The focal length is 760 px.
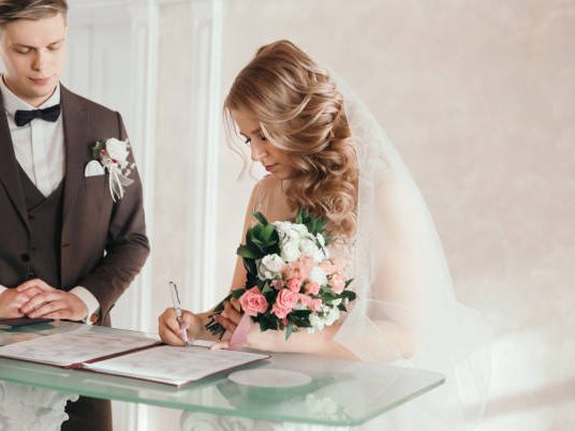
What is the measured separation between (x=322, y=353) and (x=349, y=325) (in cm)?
13

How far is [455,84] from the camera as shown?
4.33 m

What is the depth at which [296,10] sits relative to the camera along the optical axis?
15.6 ft

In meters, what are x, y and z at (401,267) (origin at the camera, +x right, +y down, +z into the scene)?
(0.37, 0.17, 2.50)

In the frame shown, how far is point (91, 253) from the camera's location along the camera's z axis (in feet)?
12.0

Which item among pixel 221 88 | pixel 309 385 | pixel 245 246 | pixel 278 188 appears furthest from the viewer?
pixel 221 88

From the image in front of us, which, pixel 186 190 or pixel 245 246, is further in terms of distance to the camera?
pixel 186 190

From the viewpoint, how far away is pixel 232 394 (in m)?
1.84

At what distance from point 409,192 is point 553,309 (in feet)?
6.32

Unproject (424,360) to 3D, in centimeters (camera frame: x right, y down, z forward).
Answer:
(44, 47, 248)

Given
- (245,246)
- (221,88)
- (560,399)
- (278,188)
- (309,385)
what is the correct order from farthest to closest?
(221,88) → (560,399) → (278,188) → (245,246) → (309,385)

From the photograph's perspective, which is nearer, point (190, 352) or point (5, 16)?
point (190, 352)

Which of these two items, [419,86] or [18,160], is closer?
[18,160]

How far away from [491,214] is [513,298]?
0.47 metres

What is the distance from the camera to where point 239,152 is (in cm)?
317

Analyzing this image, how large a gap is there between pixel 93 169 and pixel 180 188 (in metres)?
1.49

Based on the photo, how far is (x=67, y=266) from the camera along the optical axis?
139 inches

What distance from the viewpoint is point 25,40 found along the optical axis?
3542mm

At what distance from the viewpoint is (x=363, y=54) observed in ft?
15.0

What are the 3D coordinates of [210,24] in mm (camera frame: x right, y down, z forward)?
(-500, -1249, 4982)

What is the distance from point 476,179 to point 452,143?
0.82ft

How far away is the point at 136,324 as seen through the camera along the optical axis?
17.3ft

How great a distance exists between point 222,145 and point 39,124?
5.12ft
